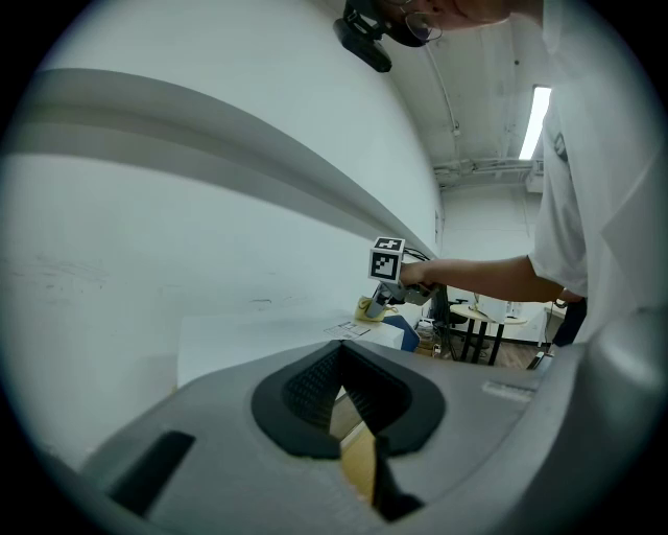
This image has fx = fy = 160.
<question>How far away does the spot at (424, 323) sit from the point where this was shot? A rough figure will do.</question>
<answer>185 cm</answer>
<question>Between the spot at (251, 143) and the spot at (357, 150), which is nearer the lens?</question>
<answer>the spot at (251, 143)</answer>
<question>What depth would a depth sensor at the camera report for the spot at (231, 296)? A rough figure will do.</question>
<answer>43 cm</answer>
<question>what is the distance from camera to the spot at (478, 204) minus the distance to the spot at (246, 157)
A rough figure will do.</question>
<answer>210 cm</answer>
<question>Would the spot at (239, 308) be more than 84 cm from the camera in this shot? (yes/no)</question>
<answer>no</answer>
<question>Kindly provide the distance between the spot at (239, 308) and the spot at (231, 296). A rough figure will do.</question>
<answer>5 cm</answer>
